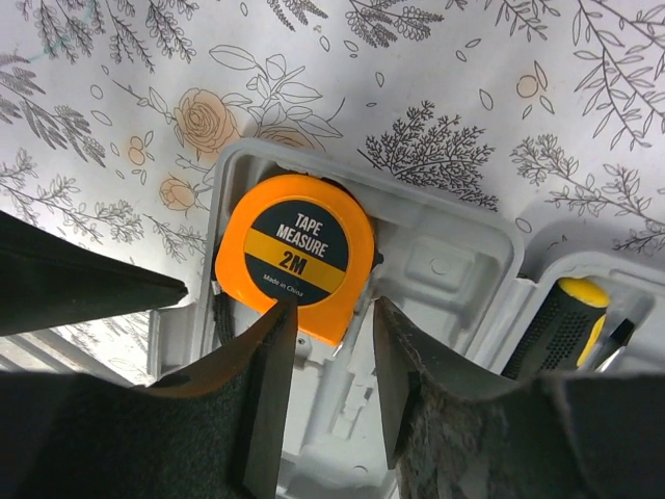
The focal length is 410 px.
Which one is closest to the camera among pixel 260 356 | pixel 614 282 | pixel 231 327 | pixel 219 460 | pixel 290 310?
pixel 219 460

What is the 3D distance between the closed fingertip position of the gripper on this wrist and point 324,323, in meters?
0.012

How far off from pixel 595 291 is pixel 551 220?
0.102ft

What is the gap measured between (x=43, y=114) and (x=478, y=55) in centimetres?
20.1

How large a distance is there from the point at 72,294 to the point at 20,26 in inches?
5.12

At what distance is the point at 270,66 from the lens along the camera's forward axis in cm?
16.1

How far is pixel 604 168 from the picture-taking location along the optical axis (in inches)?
5.78

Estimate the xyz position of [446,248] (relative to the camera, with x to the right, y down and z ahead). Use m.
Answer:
(0.045, -0.002, 0.166)

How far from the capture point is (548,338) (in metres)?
0.150

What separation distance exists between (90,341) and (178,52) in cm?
18.7

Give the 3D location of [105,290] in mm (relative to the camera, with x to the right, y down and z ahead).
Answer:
(-87, 14, 151)

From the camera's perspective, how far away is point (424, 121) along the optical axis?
0.511ft

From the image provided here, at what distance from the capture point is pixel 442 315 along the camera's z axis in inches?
6.75

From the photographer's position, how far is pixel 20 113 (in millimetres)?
199

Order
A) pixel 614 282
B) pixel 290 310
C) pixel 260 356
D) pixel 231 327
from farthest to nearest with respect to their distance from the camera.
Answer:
pixel 231 327 → pixel 614 282 → pixel 290 310 → pixel 260 356

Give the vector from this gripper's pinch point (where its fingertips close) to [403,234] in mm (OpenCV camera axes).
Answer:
(28, -27, 19)

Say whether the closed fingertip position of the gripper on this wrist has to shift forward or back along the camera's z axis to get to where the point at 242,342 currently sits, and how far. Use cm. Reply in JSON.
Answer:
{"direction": "back", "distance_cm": 5.1}

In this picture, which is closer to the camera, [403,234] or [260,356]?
[260,356]

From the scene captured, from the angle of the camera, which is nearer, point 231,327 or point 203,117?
point 203,117

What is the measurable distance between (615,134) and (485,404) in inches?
5.57

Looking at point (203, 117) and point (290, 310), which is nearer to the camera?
point (290, 310)

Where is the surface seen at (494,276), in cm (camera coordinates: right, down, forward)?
(5.8, 0.8, 15.0)

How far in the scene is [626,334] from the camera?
149mm

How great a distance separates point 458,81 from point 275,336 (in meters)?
0.112

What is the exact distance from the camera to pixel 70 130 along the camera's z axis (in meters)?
0.196

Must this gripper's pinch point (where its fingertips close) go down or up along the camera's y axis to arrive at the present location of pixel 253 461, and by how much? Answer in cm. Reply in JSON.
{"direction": "down", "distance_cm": 1.8}

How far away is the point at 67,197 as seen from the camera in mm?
213
